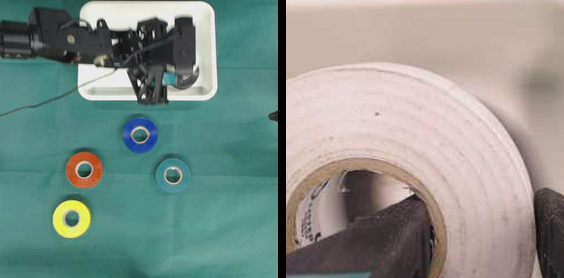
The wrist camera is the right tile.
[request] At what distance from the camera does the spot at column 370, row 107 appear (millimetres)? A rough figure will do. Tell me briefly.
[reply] Depth: 140mm.
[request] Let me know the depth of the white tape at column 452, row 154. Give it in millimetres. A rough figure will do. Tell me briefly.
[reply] It's 140mm away.
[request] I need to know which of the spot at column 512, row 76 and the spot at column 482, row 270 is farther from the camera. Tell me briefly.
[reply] The spot at column 512, row 76, by depth.
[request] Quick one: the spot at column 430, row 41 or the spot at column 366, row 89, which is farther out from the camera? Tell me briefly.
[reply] My answer is the spot at column 430, row 41.
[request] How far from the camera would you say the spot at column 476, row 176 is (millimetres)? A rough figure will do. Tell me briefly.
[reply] That's 141mm.
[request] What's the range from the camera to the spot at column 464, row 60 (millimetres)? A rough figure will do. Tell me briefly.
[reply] The spot at column 464, row 60 sits about 264mm away.
